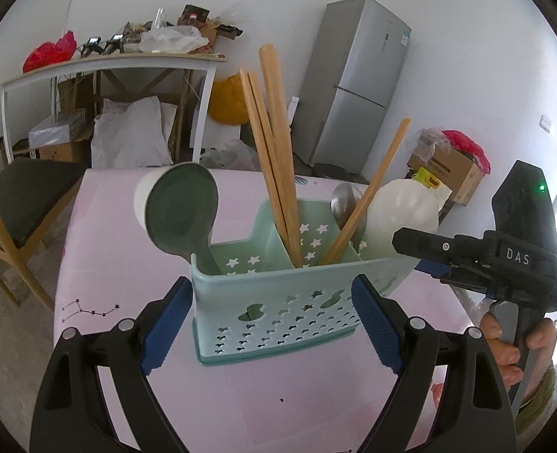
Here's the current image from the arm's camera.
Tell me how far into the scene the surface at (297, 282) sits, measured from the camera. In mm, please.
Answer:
Looks like 117 mm.
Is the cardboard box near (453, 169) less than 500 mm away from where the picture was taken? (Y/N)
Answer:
N
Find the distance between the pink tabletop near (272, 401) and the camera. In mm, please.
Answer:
Roughly 164 mm.
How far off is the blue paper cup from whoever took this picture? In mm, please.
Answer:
This photo doesn't show any blue paper cup.
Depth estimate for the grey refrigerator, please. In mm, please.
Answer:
The camera is 1467 mm from the grey refrigerator.
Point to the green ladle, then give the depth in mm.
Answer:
(184, 210), 108 mm
